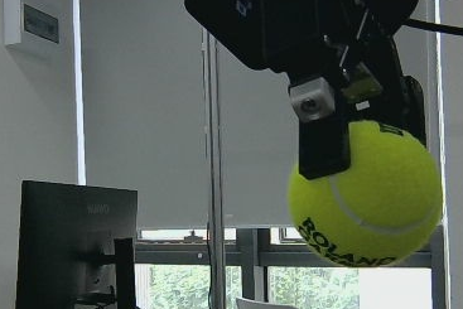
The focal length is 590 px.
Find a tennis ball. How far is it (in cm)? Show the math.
Location: (365, 216)
Endpoints: (309, 244), (428, 152)
Apparent span = √((428 - 309)² + (244 - 152)²) = 150 px
Real span ≈ 6.5 cm
Depth = focal length · real span / apparent span = 590 · 6.5 / 150 = 25.6 cm
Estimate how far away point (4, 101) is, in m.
2.573
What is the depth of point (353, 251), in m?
0.254
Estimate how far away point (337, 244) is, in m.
0.253
